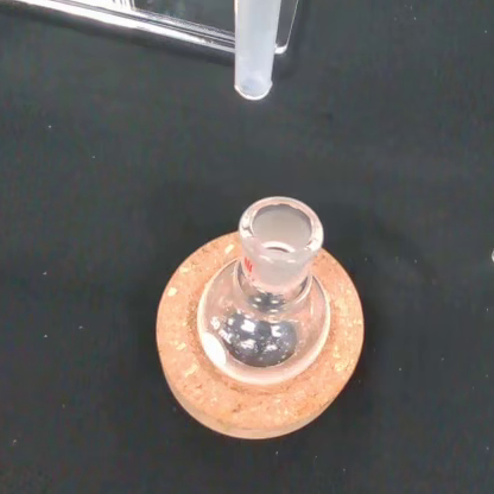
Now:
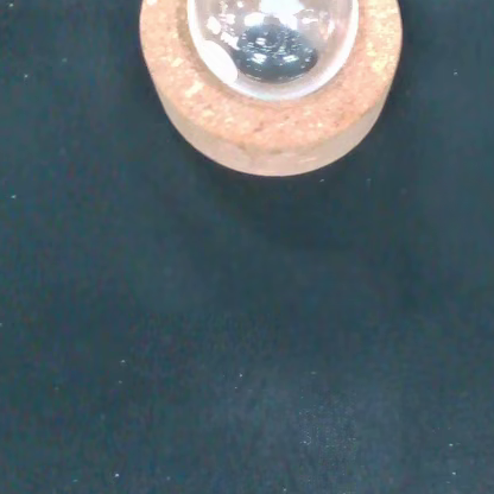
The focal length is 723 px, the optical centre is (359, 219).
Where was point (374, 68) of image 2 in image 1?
[337, 368]
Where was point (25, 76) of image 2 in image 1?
[45, 336]
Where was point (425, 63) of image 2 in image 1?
[378, 357]
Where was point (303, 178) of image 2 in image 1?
[264, 448]
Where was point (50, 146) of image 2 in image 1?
[56, 397]
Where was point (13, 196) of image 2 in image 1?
[14, 440]
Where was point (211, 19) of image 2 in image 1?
[214, 318]
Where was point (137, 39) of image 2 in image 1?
[146, 311]
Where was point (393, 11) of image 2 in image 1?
[358, 322]
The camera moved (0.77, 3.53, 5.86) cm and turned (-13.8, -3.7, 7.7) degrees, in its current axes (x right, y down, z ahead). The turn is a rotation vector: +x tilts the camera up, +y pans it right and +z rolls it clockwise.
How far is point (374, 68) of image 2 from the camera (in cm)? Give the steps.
Same point in image 1: (337, 368)
Lens distortion: small
Without the rotation = (337, 368) rotated by (13.8, 3.7, -7.7) degrees = (392, 191)
Shift in y = 191 − 68 = 123 px
Pixels from centre = 191 − 219 = -28 px
Depth = (focal length × move down − pixels from centre × move ahead) / shift = (723 × 3.53 − (-28) × 5.86) / 123 = (2552.19 − (-164.08)) / 123 = 2716.27 / 123 = 22.1 cm
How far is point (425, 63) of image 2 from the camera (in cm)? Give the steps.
Same point in image 1: (378, 357)
Lens distortion: small
Without the rotation = (378, 357) rotated by (13.8, 3.7, -7.7) degrees = (431, 175)
Shift in y = 175 − 63 = 112 px
Pixels from centre = 175 − 219 = -44 px
Depth = (focal length × move down − pixels from centre × move ahead) / shift = (723 × 3.53 − (-44) × 5.86) / 112 = (2552.19 − (-257.84)) / 112 = 2810.03 / 112 = 25.1 cm
